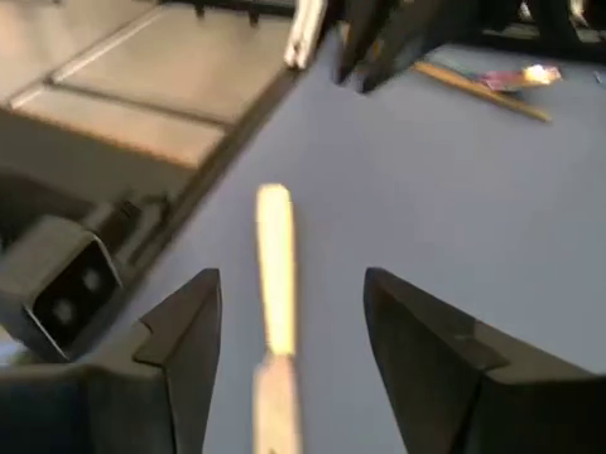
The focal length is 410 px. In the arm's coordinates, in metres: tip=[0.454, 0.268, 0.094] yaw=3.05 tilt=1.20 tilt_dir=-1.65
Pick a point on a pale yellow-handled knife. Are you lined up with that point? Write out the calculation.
Pale yellow-handled knife: at (275, 418)
Going straight down, the gripper lands at: (283, 429)
Error right in the image ≈ -0.003 m
Error up in the image ≈ 0.005 m
Image right, in the arm's axes = (cos(yaw), sin(yaw)) = (cos(3.05), sin(3.05)) = (-0.996, 0.091)
Image up, in the arm's axes = (-sin(yaw), cos(yaw)) = (-0.091, -0.996)
Move = error right × image right + error up × image up = -0.003 × (-0.996, 0.091) + 0.005 × (-0.091, -0.996) = (0.003, -0.005) m
Target = tip + move = (0.454, 0.268) + (0.003, -0.005) = (0.457, 0.263) m
Length of the move = √(0.003² + (-0.005)²) = 0.006 m
Lined up (within 0.02 m)? 0.006 < 0.02, so yes
